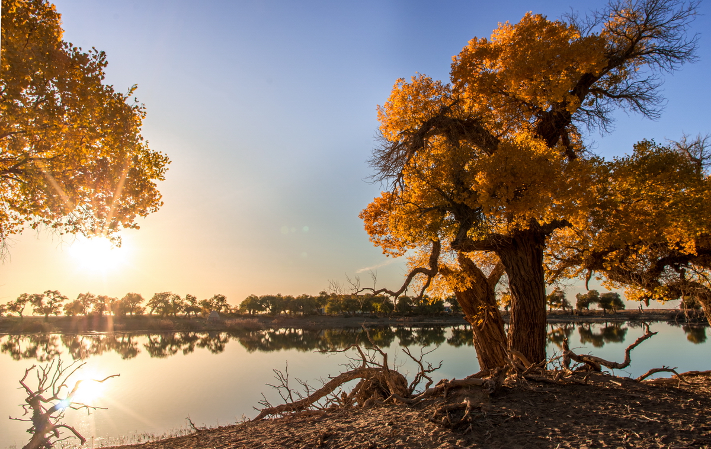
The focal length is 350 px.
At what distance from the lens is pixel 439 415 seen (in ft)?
12.9

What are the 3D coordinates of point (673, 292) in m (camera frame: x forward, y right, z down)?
(9.23, 8.29, 1.77)

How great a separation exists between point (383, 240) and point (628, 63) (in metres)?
7.43

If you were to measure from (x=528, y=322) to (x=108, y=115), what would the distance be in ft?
32.0

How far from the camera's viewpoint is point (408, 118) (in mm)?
9055

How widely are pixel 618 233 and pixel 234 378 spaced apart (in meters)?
20.6

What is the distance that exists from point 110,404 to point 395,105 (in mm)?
17323

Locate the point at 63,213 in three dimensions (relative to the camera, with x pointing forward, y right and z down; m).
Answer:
(7.34, -6.05, -0.23)

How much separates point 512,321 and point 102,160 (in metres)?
9.69

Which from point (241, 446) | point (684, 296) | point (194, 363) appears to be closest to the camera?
point (241, 446)

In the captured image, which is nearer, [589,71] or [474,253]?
[589,71]

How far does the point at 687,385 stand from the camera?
5.25 m

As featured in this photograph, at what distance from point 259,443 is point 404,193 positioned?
19.7 feet

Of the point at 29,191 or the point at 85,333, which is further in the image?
the point at 85,333

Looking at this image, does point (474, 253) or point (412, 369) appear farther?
point (412, 369)

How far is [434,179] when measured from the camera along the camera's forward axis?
7.93 m

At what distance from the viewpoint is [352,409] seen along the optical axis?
225 inches

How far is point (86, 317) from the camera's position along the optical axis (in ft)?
214

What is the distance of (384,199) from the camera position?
9.77 meters

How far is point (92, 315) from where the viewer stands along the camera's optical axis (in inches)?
2704

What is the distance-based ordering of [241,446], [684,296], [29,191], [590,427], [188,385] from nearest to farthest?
1. [590,427]
2. [241,446]
3. [29,191]
4. [684,296]
5. [188,385]

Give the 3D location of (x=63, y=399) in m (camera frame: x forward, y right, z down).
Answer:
(5.90, -4.85, 2.91)

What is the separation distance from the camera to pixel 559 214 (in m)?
6.33
